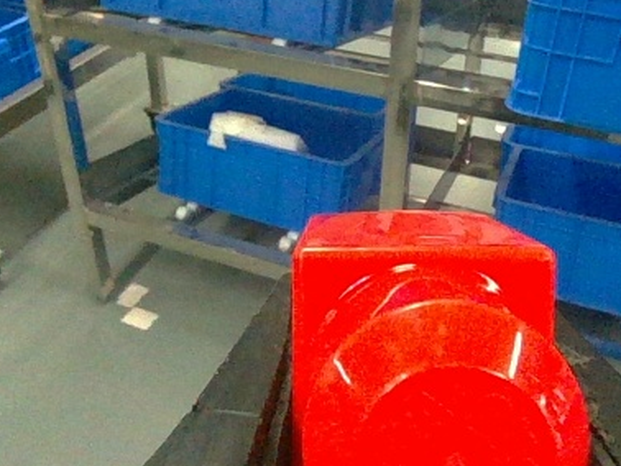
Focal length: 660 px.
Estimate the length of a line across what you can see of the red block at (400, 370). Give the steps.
Real span ~ 3.0 cm
Endpoints: (294, 370), (569, 370)
Apparent span = 569 - 294 = 275 px
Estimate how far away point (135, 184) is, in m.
1.494
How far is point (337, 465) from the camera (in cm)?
6.5
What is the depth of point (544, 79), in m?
0.770
